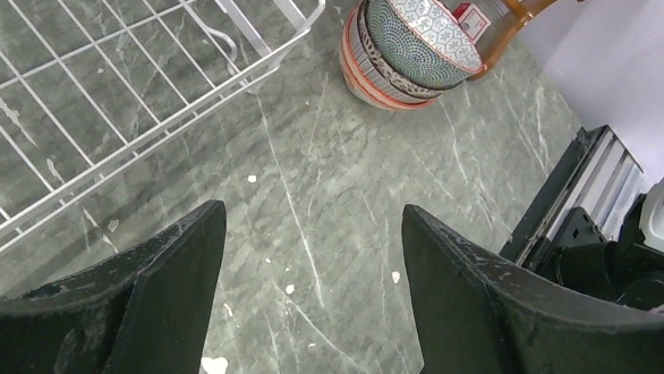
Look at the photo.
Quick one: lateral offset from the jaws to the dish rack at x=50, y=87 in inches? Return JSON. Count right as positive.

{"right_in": -7.8}

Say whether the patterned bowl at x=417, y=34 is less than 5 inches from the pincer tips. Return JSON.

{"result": false}

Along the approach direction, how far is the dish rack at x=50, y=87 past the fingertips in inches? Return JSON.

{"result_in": 6.3}

